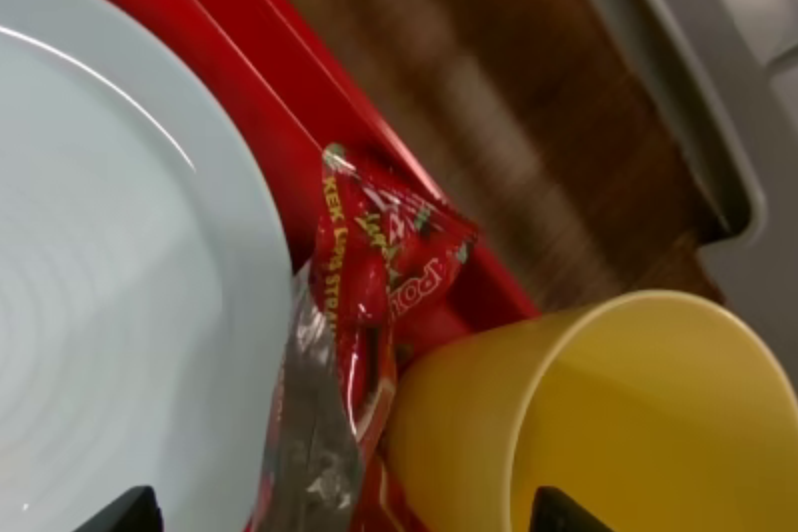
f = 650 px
- From the camera's view, the space between the red wrapper located at 371,309 and the yellow cup located at 651,451 lies on which side of the red wrapper located at 371,309, left or right?
= right
- From the camera's perspective, is 'to the right of the yellow cup located at 651,451' a wrong description of where the red wrapper located at 371,309 is?
= yes
